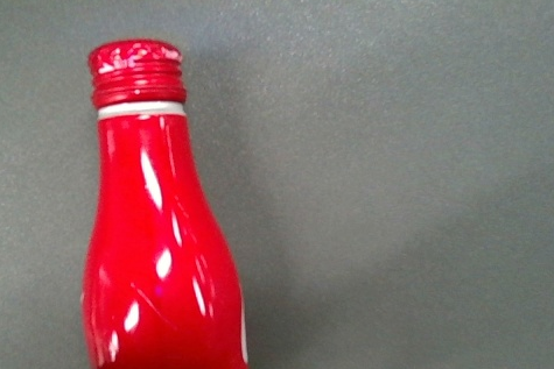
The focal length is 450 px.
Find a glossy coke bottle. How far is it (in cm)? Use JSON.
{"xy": [166, 312], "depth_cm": 12.0}
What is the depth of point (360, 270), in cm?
17.2
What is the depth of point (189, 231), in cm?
12.6
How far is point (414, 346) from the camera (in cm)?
17.7
